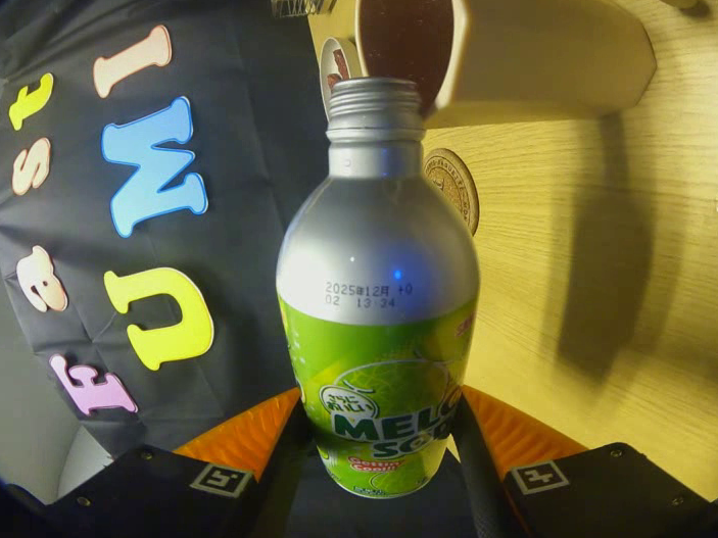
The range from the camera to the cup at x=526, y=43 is 0.073 m.
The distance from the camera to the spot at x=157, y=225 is 0.710 m.
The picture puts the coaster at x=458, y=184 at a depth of 0.279 m.
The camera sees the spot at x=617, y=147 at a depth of 0.127 m.
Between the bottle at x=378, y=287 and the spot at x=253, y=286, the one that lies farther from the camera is the spot at x=253, y=286.
